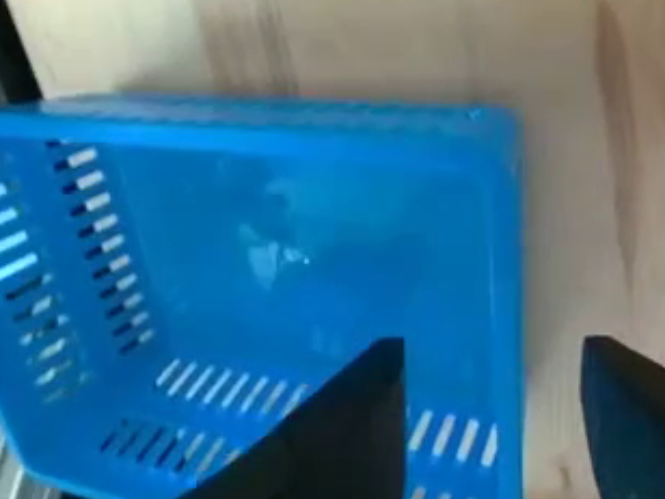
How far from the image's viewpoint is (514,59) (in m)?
0.145

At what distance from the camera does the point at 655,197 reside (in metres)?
0.143

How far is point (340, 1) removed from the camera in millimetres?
159

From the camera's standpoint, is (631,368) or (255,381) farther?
(255,381)

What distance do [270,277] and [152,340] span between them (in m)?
0.057

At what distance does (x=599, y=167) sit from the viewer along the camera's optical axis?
14.6cm

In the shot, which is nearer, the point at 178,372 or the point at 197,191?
the point at 197,191

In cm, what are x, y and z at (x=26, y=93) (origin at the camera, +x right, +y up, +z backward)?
(-9.1, 4.7, -22.5)

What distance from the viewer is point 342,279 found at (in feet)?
0.650

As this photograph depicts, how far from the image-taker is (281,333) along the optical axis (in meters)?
0.220

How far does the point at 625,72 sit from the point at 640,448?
85mm

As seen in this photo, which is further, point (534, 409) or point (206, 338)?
point (206, 338)

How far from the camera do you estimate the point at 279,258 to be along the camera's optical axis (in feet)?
0.676

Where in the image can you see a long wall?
(493, 277)

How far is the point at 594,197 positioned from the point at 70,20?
0.149 m

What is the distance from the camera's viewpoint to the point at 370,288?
0.195 meters

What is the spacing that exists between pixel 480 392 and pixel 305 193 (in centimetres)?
7.3

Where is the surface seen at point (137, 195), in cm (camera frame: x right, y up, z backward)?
(-5.8, 1.6, -22.2)
